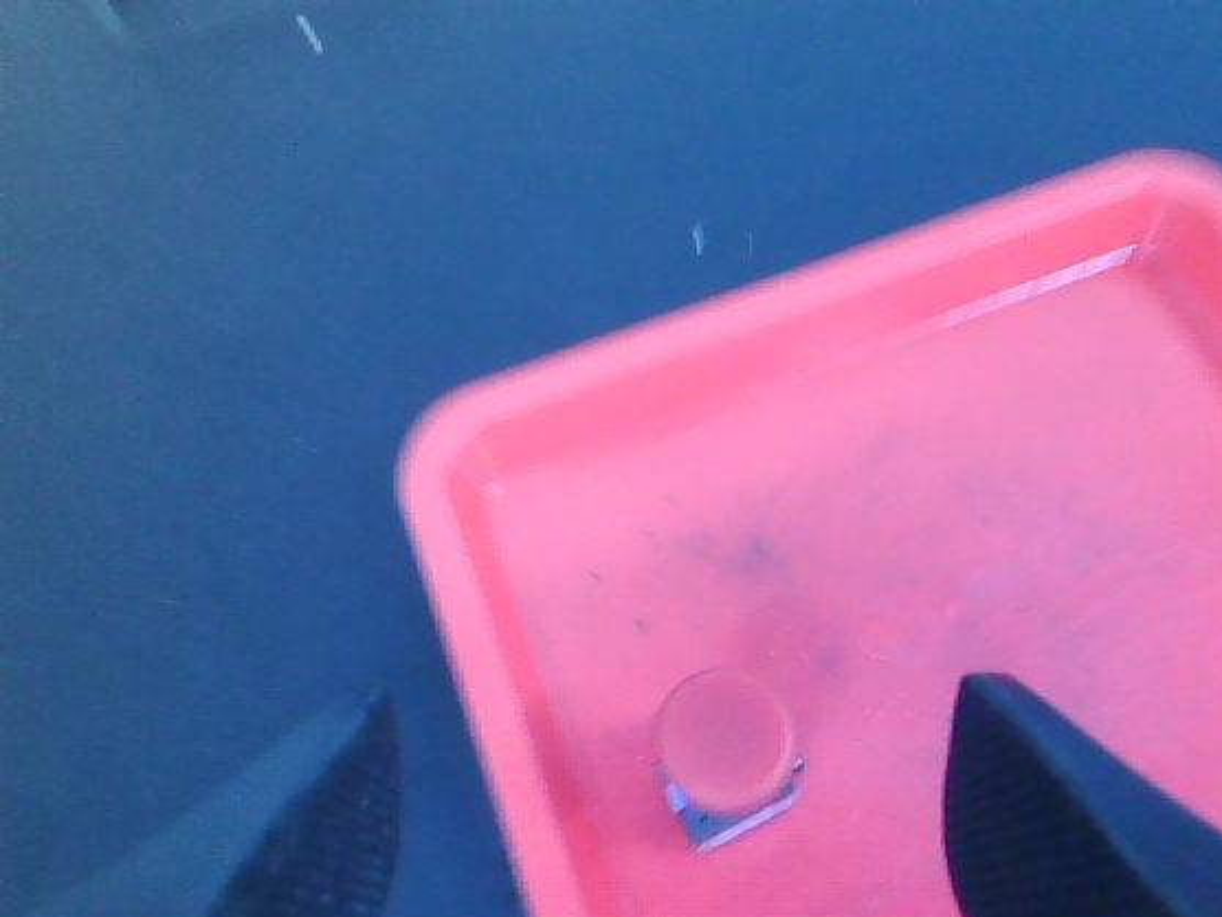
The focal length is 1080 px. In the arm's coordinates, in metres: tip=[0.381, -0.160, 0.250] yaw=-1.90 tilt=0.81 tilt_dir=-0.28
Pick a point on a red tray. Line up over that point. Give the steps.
Red tray: pixel (1067, 438)
Going straight down, the gripper lands at: (703, 900)
Error right in the picture ≈ 0.140 m
Error up in the picture ≈ 0.164 m
Picture right, in the arm's axes = (cos(yaw), sin(yaw)) = (cos(-1.90), sin(-1.90)) = (-0.323, -0.946)
Picture up, in the arm's axes = (-sin(yaw), cos(yaw)) = (0.946, -0.323)
Move = error right × picture right + error up × picture up = 0.140 × (-0.323, -0.946) + 0.164 × (0.946, -0.323) = (0.110, -0.185) m
Target = tip + move = (0.381, -0.160) + (0.110, -0.185) = (0.491, -0.345) m
Length of the move = √(0.110² + (-0.185)²) = 0.215 m
Lined up already (within 0.02 m)? 0.215 ≥ 0.02, so no
